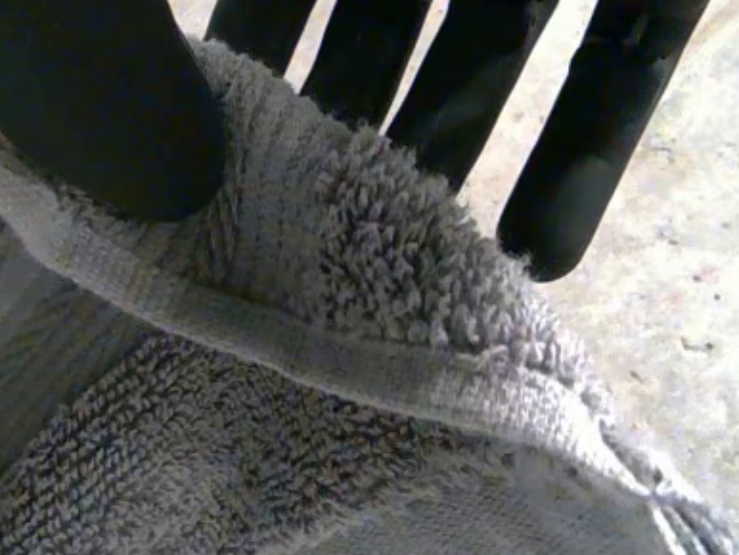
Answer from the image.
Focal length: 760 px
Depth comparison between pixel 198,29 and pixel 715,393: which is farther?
My answer is pixel 198,29.
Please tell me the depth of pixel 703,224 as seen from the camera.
Pixel 703,224 sits about 67.4 centimeters away.
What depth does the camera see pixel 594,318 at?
That's 67.0 centimeters.
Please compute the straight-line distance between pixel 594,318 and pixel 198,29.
Straight line: 54.5 centimeters.
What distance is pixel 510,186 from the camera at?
Pixel 510,186 sits about 72.1 centimeters away.
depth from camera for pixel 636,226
It's roughly 68.6 centimeters from the lens.
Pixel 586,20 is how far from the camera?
It's roughly 75.5 centimeters from the lens.
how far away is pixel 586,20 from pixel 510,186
Estimated: 19.1 centimeters.
